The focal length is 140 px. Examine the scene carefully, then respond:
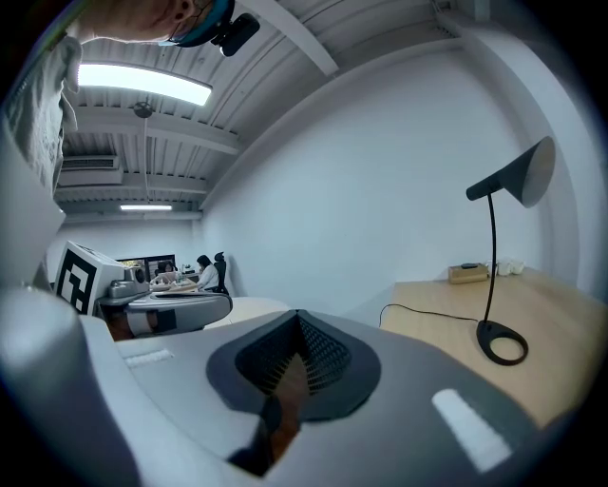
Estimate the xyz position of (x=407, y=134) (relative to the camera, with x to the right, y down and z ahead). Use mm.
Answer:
(786, -778, 761)

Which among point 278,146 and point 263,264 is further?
point 263,264

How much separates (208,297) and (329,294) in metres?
1.276

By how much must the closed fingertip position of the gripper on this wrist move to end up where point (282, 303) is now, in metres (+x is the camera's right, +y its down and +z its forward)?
(-0.111, 0.380, 0.822)

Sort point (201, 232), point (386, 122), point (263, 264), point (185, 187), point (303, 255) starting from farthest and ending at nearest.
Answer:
point (201, 232) → point (185, 187) → point (263, 264) → point (303, 255) → point (386, 122)

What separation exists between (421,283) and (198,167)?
3.835 meters

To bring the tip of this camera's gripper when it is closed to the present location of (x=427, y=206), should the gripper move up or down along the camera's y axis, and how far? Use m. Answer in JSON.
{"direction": "up", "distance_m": 0.277}

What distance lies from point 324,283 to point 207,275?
1.981 metres

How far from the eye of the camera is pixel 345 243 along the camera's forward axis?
3.792ft

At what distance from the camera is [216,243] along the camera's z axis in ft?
9.842

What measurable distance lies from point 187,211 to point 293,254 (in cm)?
401.6

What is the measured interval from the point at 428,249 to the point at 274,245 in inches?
59.56

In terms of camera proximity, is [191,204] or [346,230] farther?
[191,204]

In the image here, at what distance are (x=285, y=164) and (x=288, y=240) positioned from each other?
874 millimetres

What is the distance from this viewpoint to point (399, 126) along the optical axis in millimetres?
781

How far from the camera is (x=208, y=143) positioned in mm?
1596

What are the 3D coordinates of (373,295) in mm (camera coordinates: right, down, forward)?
(581, 431, 1015)

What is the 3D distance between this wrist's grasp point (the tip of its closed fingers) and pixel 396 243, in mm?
1054

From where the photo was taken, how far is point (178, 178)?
2.485m

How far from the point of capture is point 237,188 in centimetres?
223.3

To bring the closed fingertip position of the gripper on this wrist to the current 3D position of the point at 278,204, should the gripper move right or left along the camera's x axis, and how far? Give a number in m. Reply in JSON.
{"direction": "left", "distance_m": 0.239}

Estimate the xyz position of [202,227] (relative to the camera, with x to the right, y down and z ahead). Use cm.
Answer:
(-279.7, -36.8, 366.9)

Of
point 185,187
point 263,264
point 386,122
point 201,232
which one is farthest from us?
point 201,232

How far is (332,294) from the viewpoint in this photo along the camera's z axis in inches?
49.23

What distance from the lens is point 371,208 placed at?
3.281ft

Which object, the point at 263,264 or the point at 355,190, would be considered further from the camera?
the point at 263,264

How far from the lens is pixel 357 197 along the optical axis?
106.4 cm
